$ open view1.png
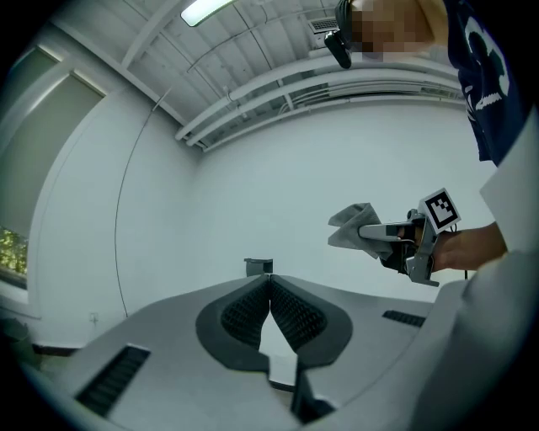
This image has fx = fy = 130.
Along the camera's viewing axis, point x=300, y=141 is 119.2 centimetres out.
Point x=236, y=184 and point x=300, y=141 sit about 81.5 centimetres from each other.
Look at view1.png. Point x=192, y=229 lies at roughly 145.2 centimetres from the camera.
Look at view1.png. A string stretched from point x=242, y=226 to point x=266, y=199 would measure 33.8 centimetres.
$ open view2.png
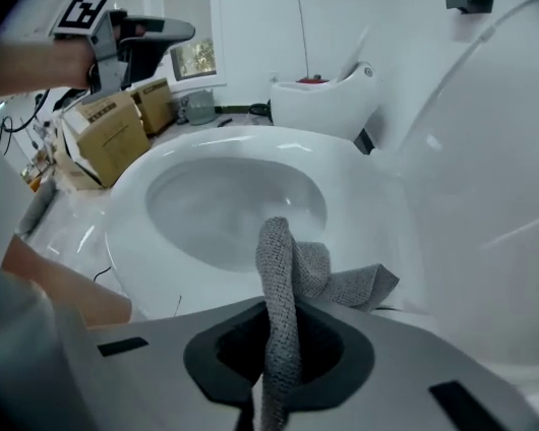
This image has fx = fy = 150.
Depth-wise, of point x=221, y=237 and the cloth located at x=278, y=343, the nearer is the cloth located at x=278, y=343.
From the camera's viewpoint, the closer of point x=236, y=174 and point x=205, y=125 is point x=236, y=174.
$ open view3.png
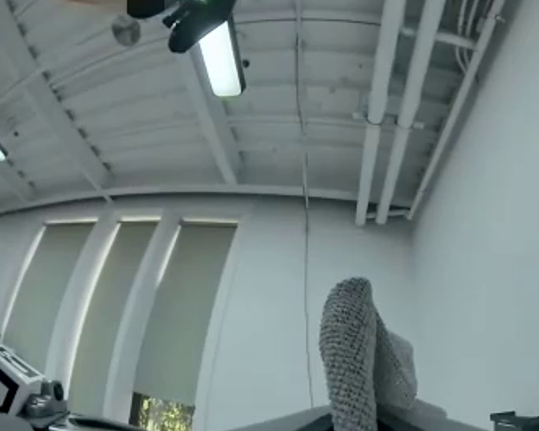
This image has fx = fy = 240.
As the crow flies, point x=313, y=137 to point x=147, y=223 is 215.1 centimetres.
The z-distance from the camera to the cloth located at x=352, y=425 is 6.2 centimetres.
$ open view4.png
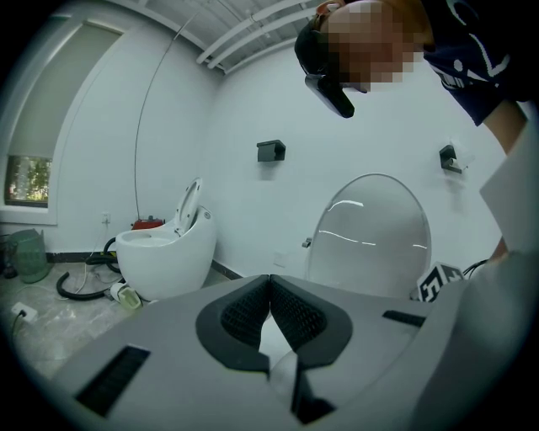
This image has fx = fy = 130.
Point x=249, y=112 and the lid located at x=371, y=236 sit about 140.4 centimetres from each other.
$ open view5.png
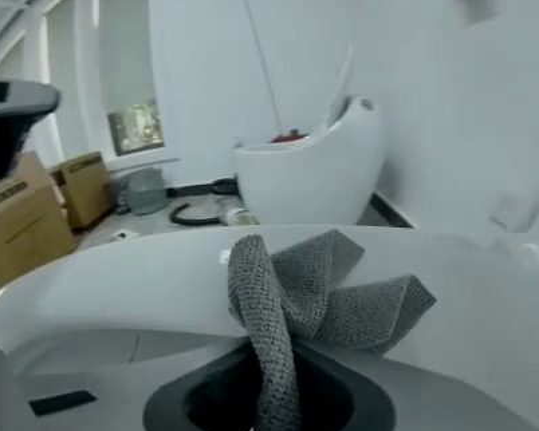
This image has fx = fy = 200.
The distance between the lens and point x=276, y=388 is 6.7 centimetres.
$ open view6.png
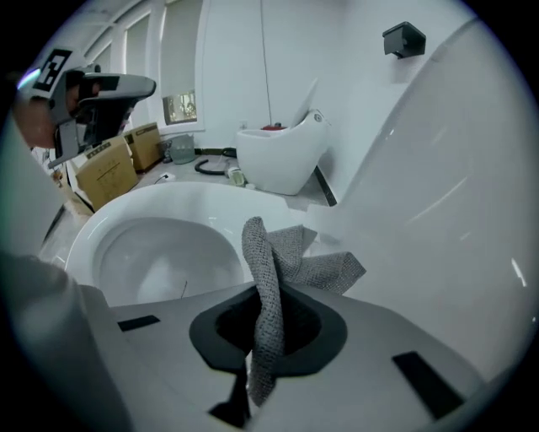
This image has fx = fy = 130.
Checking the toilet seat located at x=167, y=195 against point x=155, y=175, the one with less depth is the toilet seat located at x=167, y=195.
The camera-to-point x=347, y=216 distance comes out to 18.0 centimetres.
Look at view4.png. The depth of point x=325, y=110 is 72.0 centimetres.
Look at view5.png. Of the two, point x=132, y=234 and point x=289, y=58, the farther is point x=289, y=58.
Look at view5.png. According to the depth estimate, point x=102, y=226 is 139.8 centimetres from the camera.
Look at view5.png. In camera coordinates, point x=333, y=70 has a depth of 132.9 centimetres.
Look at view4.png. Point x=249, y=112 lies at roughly 108.1 centimetres from the camera.
